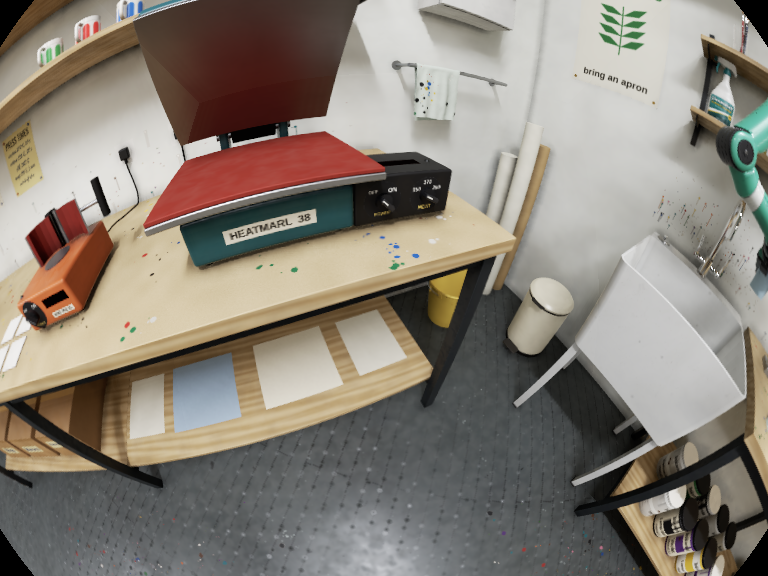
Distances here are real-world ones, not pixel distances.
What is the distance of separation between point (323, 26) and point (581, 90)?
4.011ft

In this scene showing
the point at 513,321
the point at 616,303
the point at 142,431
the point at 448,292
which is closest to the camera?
the point at 616,303

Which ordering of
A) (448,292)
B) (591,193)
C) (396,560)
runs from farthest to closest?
(448,292), (591,193), (396,560)

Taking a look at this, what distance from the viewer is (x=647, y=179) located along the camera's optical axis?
27.35 inches

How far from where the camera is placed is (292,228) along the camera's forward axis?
1.432 ft

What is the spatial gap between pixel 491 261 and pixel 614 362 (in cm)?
53.3

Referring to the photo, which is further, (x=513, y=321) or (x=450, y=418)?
(x=513, y=321)

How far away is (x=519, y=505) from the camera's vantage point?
756mm

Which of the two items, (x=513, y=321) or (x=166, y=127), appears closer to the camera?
(x=166, y=127)

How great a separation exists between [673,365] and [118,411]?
6.363 ft

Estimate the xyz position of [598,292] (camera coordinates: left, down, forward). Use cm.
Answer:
(-109.0, 2.3, 109.1)

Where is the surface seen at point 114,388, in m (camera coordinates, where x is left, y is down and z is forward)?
(1.237, 0.461, 0.752)

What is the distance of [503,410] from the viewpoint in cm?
108.8

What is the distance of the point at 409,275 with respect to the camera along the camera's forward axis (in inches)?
17.55

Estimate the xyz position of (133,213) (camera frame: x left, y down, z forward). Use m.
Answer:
(0.802, -0.238, 0.590)

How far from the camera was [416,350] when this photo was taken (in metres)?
1.07

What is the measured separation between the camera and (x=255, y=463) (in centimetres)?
85.9

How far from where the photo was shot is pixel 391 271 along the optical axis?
421mm

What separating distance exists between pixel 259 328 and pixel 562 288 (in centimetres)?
130.9

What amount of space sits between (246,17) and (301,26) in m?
0.10

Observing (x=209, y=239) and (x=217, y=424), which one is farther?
(x=217, y=424)

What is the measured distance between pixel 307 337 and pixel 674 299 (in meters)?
1.53

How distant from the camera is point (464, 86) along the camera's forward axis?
0.91 meters
